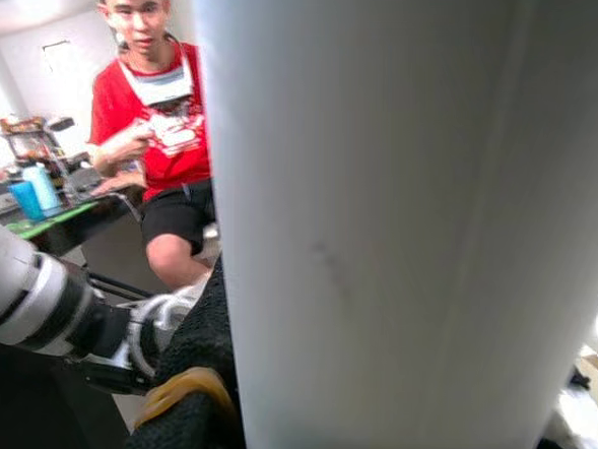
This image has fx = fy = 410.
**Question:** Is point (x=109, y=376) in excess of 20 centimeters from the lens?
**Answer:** yes

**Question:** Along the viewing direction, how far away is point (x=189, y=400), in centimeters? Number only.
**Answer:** 6.9

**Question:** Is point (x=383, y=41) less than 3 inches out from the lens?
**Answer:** yes

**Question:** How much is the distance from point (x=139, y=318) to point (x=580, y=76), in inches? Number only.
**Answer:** 13.0

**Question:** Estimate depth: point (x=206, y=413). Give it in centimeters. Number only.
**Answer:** 6.8

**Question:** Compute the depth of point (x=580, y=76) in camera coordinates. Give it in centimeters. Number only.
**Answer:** 4.3

